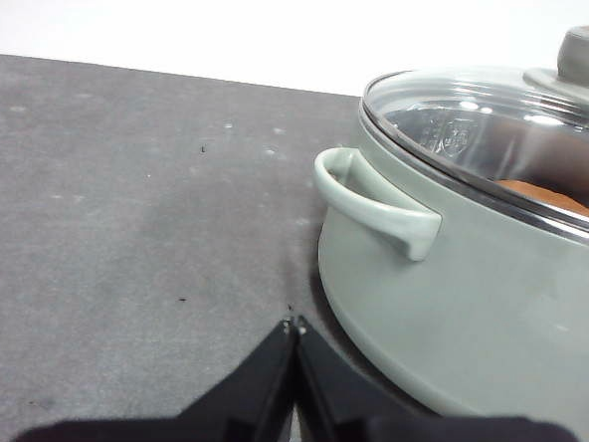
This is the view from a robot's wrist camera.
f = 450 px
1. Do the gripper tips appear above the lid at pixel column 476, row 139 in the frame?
no
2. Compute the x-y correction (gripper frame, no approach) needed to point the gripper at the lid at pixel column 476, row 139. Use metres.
0.135 metres right / 0.023 metres up
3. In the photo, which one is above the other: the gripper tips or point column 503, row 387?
the gripper tips
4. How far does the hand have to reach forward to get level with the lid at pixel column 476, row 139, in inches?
about 9.0 inches
